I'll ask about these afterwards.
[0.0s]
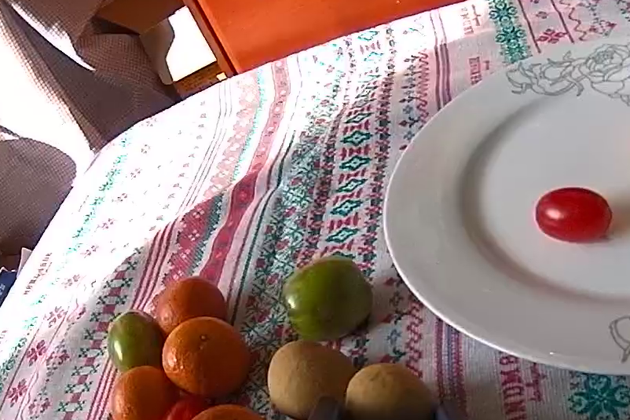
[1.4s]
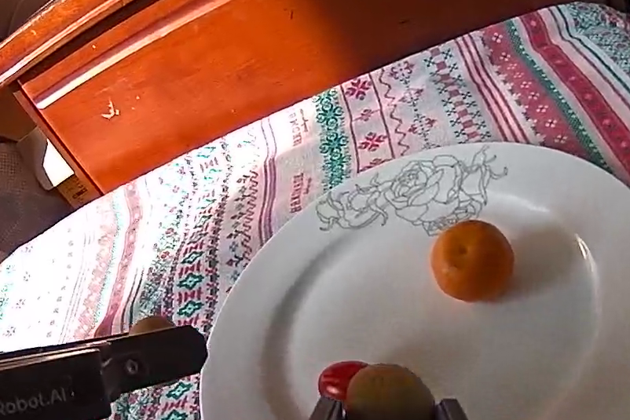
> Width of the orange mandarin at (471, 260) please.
Best guess: 3.4 centimetres.
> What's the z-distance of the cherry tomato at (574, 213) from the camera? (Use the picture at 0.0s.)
Somewhere near 19.0 centimetres.
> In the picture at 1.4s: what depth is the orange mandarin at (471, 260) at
The camera is 22.2 centimetres from the orange mandarin at (471, 260).
